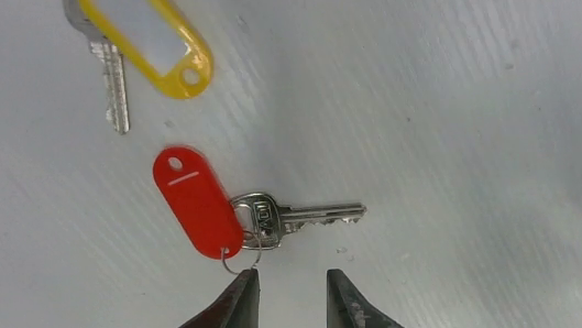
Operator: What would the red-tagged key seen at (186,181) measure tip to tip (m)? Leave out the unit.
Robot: 0.049
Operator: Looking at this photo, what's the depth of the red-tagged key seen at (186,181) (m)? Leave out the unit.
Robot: 0.158
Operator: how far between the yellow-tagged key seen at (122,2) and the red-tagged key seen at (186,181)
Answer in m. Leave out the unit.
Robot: 0.060
